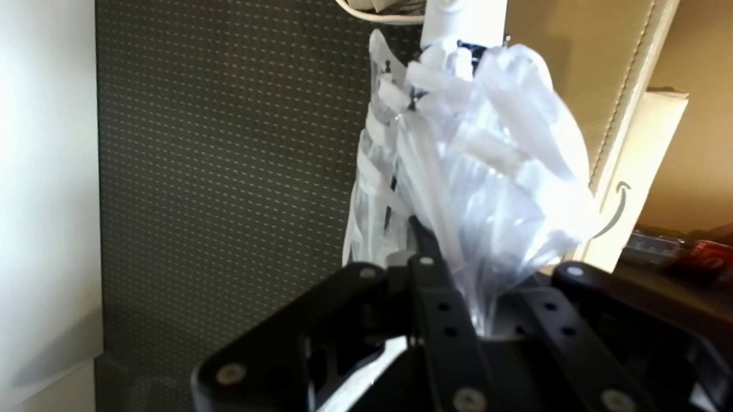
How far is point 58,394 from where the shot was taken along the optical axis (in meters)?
1.45

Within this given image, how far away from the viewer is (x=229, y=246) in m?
1.25

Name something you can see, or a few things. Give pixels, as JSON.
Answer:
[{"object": "clear wrapping", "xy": [497, 223]}]

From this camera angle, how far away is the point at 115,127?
127.4 cm

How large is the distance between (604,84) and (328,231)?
93.4 centimetres

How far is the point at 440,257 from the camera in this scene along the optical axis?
0.436 ft

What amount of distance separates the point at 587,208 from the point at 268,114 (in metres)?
1.05

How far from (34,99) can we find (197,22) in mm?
474

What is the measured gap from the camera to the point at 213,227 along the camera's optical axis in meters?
1.26

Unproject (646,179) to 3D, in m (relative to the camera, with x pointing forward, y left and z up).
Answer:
(0.267, -0.177, 0.018)

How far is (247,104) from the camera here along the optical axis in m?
1.11

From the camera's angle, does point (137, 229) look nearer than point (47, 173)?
No

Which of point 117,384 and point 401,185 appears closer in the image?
point 401,185

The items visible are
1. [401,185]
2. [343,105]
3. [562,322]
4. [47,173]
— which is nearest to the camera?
[562,322]

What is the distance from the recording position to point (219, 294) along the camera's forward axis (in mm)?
1313

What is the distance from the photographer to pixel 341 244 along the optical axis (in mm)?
1125

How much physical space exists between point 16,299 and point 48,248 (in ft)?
0.53

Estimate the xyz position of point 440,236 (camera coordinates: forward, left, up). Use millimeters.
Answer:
(139, -24, -10)
